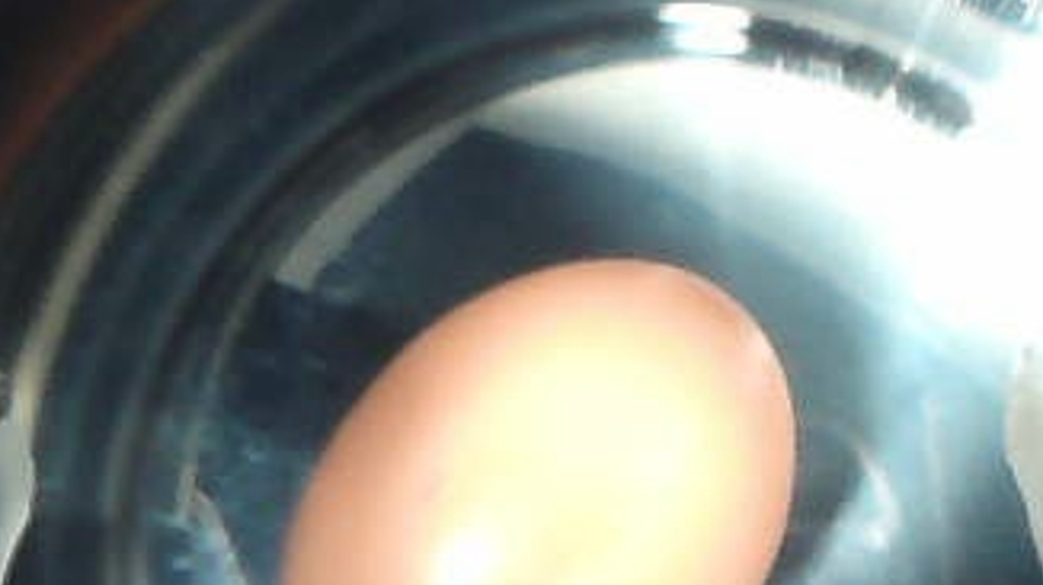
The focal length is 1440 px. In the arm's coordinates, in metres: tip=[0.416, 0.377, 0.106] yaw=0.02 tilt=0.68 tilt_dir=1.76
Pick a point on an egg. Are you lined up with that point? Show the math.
Egg: at (539, 529)
Spot straight below the gripper: (529, 417)
Error right in the image: about 0.002 m
Error up in the image: about -0.010 m
Image right, in the arm's axes = (cos(yaw), sin(yaw)) = (cos(0.02), sin(0.02)) = (1.000, 0.020)
Image up, in the arm's axes = (-sin(yaw), cos(yaw)) = (-0.020, 1.000)
Move = error right * image right + error up * image up = 0.002 * (1.000, 0.020) + (-0.010) * (-0.020, 1.000) = (0.002, -0.010) m
New position = tip + move = (0.416, 0.377) + (0.002, -0.010) = (0.418, 0.367) m
Distance to move = sqrt(0.002^2 + (-0.010)^2) = 0.010 m
Lined up (within 0.02 m)? 0.010 < 0.02, so yes
